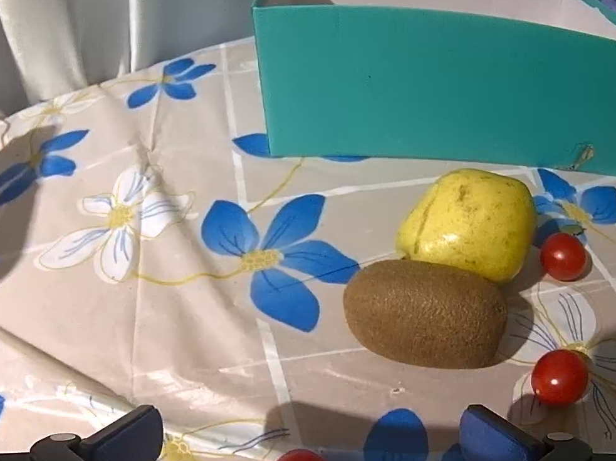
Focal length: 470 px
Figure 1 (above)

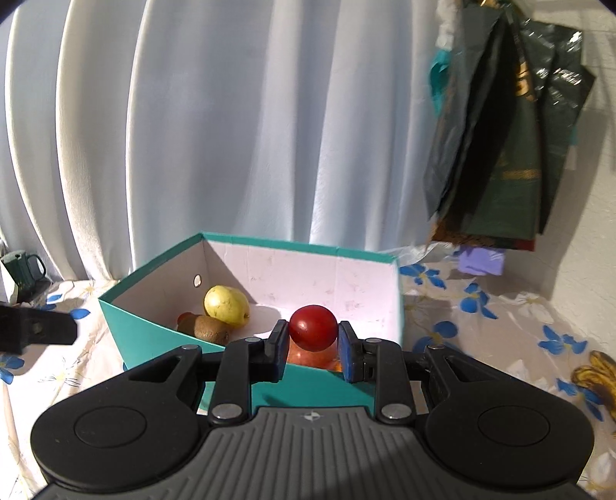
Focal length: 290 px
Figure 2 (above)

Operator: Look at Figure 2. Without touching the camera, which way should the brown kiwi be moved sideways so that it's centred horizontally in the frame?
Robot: Right.
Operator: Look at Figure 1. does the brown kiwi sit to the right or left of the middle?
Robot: Right.
